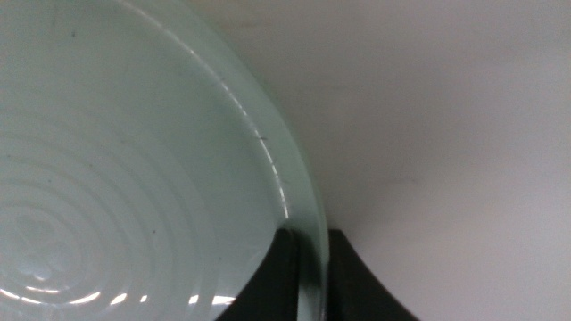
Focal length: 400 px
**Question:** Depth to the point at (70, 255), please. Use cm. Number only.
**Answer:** 13.0

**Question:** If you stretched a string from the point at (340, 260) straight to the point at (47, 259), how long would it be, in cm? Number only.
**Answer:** 9.5

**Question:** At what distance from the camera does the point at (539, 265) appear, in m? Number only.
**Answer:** 0.130

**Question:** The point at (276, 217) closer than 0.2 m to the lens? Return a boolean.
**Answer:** true

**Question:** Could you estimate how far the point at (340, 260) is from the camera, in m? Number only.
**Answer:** 0.102

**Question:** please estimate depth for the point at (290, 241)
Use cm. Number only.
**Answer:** 10.9

